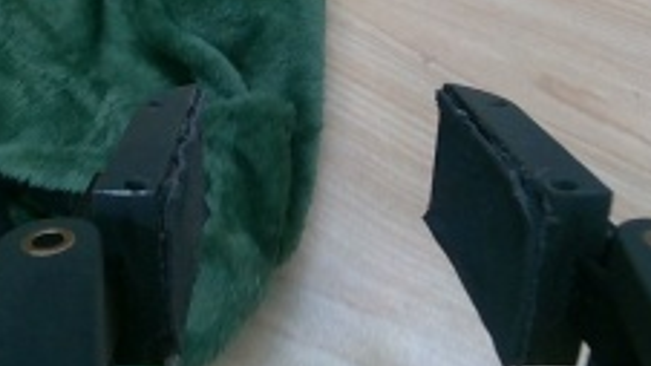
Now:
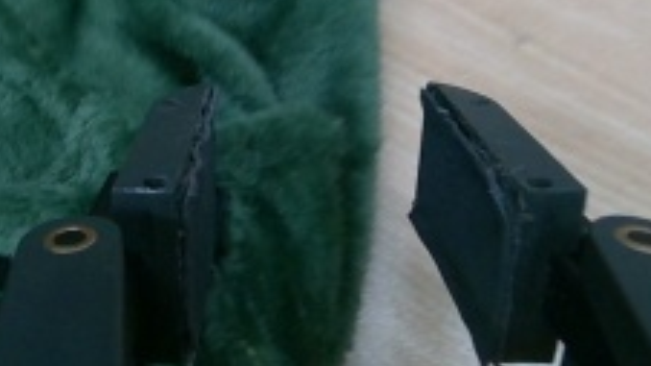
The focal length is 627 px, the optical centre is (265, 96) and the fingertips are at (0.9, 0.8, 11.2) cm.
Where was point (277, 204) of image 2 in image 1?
[247, 153]
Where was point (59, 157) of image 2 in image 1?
[90, 131]
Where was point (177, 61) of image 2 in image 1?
[176, 67]
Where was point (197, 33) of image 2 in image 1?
[193, 46]
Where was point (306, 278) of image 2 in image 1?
[265, 196]
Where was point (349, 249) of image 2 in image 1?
[296, 191]
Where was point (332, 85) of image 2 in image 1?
[289, 85]
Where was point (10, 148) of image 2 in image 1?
[53, 126]
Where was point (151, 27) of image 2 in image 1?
[158, 42]
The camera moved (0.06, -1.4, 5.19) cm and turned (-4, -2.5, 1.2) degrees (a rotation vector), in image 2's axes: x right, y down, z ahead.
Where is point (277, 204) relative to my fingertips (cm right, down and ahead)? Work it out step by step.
Match in image 1: (247, 153)
Lens distortion: small
Without the rotation = (247, 153) rotated by (4, 2.5, -1.2) degrees = (275, 109)
Shift in y = 109 − 204 = -95 px
Pixels from centre = 109 − 96 = 13 px
Depth = (focal length × move down − pixels from centre × move ahead) ÷ shift = (627 × (-1.4) − 13 × 5.19) ÷ (-95) = (-877.8 − 67.47) ÷ (-95) = -945.27 ÷ (-95) = 10.0 cm
Right of the camera = (x − centre x) × depth ÷ focal length = (277 − 265) × 10.0 ÷ 627 = 0.2 cm
Down from the camera = (y − centre y) × depth ÷ focal length = (204 − 96) × 10.0 ÷ 627 = 1.7 cm
From the fingertips = (right, down, depth) − fingertips = (0.2, 1.7, 10.0) − (0.9, 0.8, 11.2) = (-0.7, 0.9, -1.2) cm
Between the fingers? yes
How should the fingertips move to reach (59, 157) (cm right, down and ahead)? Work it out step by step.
Match in image 1: (90, 131)
Lens distortion: small
Without the rotation = (90, 131) rotated by (4, 2.5, -1.2) degrees = (120, 90)
Shift in y = 90 − 157 = -67 px
Pixels from centre = 90 − 96 = -6 px
Depth = (focal length × move down − pixels from centre × move ahead) ÷ shift = (627 × (-1.4) − (-6) × 5.19) ÷ (-67) = (-877.8 − (-31.14)) ÷ (-67) = -846.66 ÷ (-67) = 12.6 cm
Right of the camera = (x − centre x) × depth ÷ focal length = (59 − 265) × 12.6 ÷ 627 = -4.1 cm
Down from the camera = (y − centre y) × depth ÷ focal length = (157 − 96) × 12.6 ÷ 627 = 1.2 cm
From the fingertips = (right, down, depth) − fingertips = (-4.1, 1.2, 12.6) − (0.9, 0.8, 11.2) = (-5.0, 0.4, 1.4) cm
Between the fingers? no
